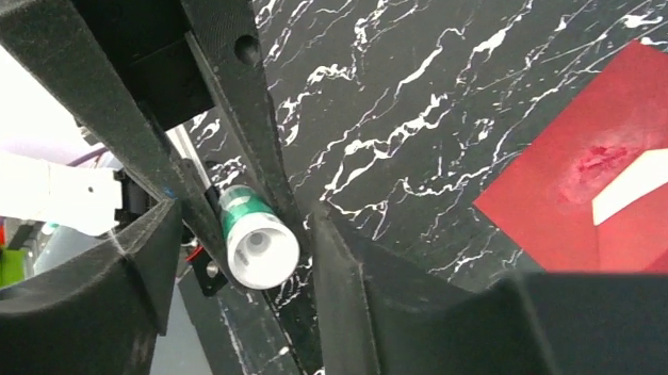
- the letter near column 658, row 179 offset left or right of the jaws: Right: 26.9 centimetres.
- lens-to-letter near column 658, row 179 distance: 30.4 centimetres.
